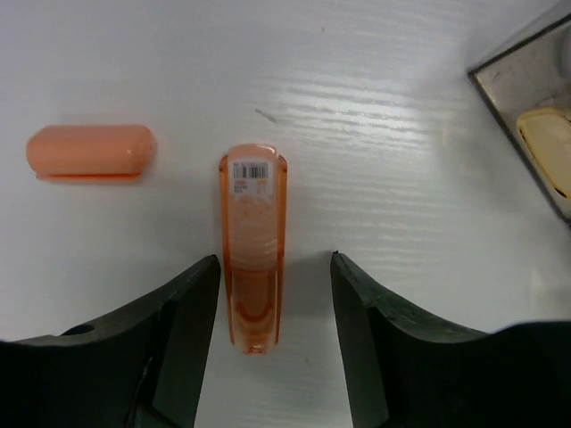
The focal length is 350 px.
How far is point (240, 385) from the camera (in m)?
0.159
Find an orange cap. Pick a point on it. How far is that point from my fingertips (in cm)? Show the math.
Where the fingertips would meet: pixel (274, 262), depth ≈ 14.9 cm
Orange cap: pixel (64, 152), depth ≈ 12.5 cm
Ahead = object depth − fingertip depth = 12.5 − 14.9 = -2.4 cm
Right of the fingertips ≈ -7.4 cm
Down from the fingertips ≈ -4.2 cm
Distance = √(ahead² + right² + down²) = √((-2.4)² + (-7.4)² + (-4.2)²) = 8.8 cm
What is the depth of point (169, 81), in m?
0.141
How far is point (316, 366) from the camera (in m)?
0.159
